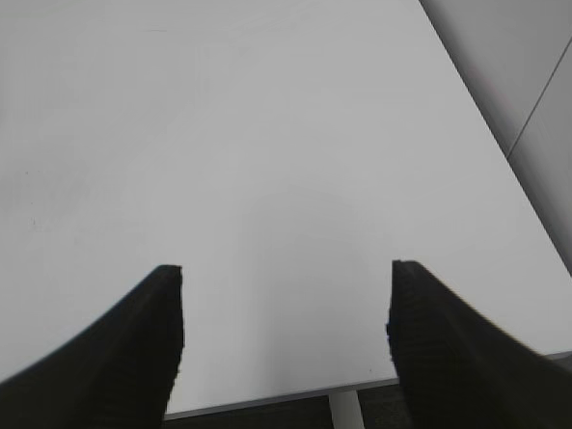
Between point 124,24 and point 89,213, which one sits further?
point 124,24

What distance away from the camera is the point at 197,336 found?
1.158ft

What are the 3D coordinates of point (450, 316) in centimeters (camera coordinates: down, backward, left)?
(1.9, -9.0, -3.1)

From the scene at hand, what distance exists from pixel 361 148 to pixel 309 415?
79.2 centimetres

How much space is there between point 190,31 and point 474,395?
1.845ft

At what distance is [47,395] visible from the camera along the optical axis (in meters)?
0.069

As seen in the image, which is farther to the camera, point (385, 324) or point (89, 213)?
point (89, 213)

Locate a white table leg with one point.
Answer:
(345,419)

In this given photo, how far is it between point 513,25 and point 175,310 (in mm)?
436

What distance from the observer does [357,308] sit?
0.362 meters

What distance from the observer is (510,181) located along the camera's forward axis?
1.400ft

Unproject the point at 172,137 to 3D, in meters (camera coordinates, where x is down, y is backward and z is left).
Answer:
(-0.076, -0.465, 0.112)

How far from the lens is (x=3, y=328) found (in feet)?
1.181

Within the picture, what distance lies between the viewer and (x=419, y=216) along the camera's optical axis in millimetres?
408

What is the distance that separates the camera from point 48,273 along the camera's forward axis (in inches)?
15.15

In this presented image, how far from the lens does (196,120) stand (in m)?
0.477

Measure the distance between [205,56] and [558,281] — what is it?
1.357 feet

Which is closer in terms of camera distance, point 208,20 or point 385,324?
point 385,324
